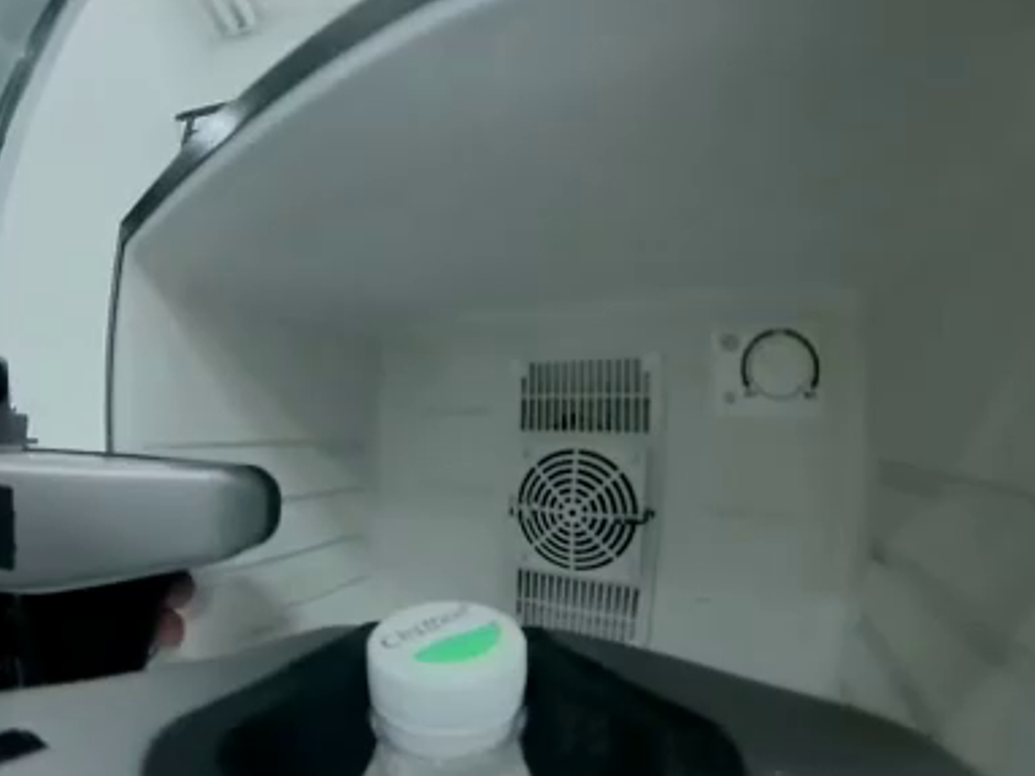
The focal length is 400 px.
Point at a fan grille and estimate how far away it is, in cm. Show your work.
Pixel: (579, 512)
Edge pixels: (532, 465), (620, 553)
Size in the image = √((620 − 532)² + (553 − 465)²) = 124 px
Actual size ≈ 8.1 cm
Distance from the camera = focal length × actual size / size in the image = 400 × 8.1 / 124 = 26.1 cm
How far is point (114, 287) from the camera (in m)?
0.179
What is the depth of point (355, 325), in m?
0.309
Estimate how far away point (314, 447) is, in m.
0.293
